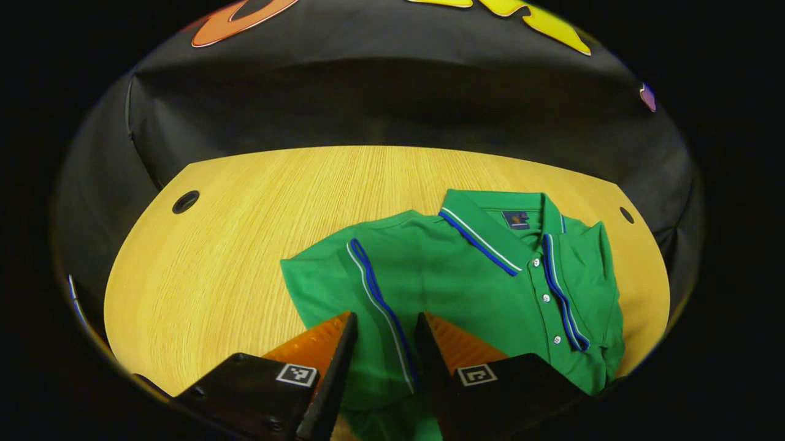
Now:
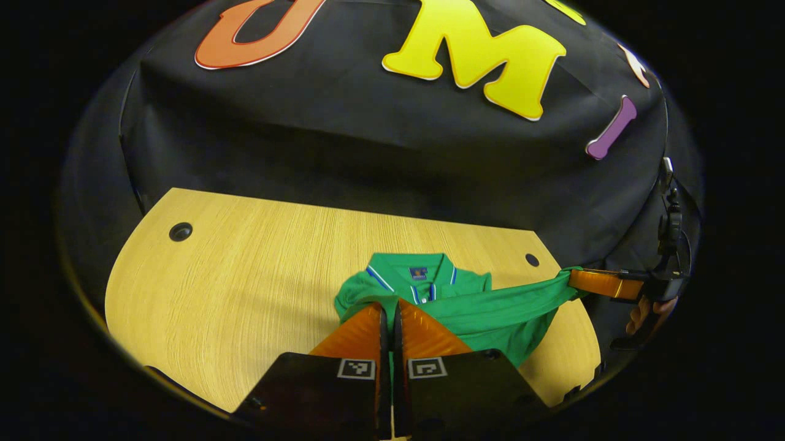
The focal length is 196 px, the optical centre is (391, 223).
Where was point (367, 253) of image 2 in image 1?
[436, 192]
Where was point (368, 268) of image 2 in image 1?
[443, 212]
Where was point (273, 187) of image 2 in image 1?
[298, 129]
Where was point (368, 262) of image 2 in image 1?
[441, 204]
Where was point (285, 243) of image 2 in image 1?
[312, 189]
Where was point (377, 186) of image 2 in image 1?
[437, 109]
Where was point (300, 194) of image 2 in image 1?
[334, 131]
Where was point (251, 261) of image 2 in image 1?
[261, 218]
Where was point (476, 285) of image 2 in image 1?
[591, 238]
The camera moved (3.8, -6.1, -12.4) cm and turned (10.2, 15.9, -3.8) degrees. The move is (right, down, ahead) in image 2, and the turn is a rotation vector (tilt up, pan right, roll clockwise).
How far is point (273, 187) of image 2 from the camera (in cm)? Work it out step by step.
In image 1: (298, 129)
Lens distortion: too large to triangulate
Depth by eye ≈ 38.4 cm
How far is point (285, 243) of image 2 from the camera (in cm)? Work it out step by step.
In image 1: (312, 189)
Lens distortion: too large to triangulate
Depth by eye ≈ 32.8 cm
